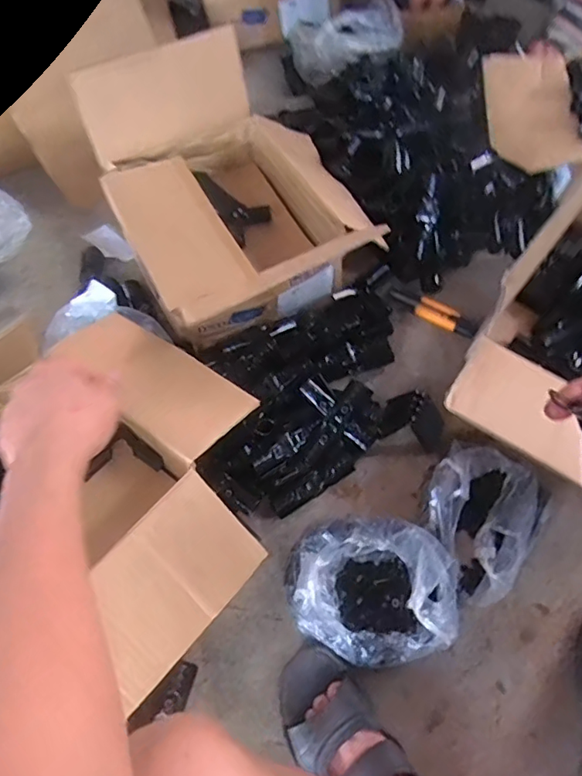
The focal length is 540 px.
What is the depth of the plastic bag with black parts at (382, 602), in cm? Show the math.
Opposite edges: (287, 593), (458, 593)
Physical size across the line of sight ≈ 20.6 cm
Size in the image = 458 - 287 = 171 px
Depth = focal length · physical size / size in the image = 540 · 20.6 / 171 = 65.1 cm
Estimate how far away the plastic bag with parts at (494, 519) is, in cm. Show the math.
Opposite edges: (484, 446), (484, 607)
Physical size across the line of sight ≈ 20.8 cm
Size in the image = 607 - 446 = 161 px
Depth = focal length · physical size / size in the image = 540 · 20.8 / 161 = 69.8 cm
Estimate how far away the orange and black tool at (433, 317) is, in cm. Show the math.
Opposite edges: (390, 290), (476, 333)
Physical size across the line of sight ≈ 15.5 cm
Size in the image = √((476 - 390)² + (333 - 290)²) = 96 px
Depth = focal length · physical size / size in the image = 540 · 15.5 / 96 = 87.2 cm
